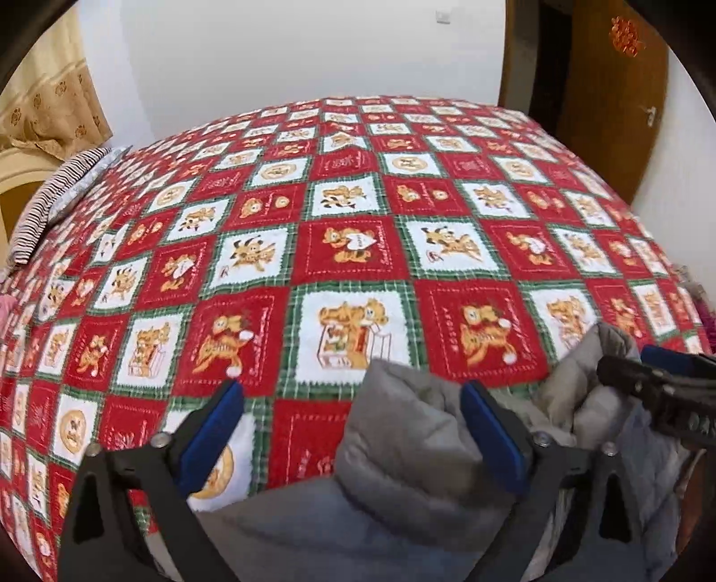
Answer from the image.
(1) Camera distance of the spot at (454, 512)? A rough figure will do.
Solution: 9 cm.
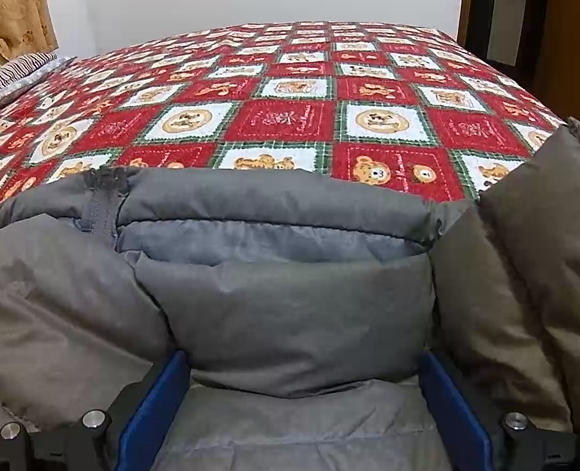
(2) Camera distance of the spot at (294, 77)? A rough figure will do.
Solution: 40 cm.
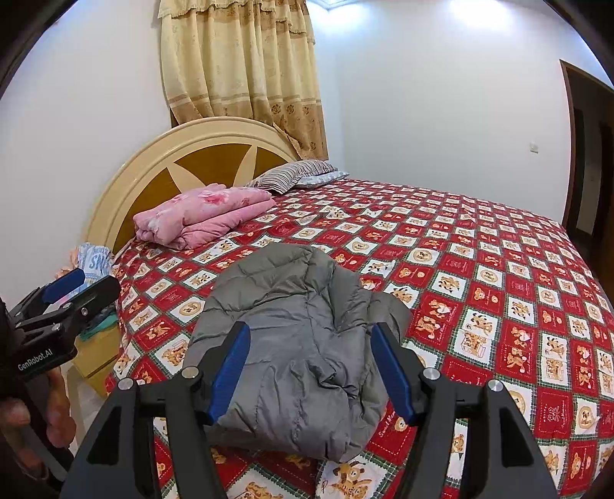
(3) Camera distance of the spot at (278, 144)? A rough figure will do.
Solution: 173 cm.
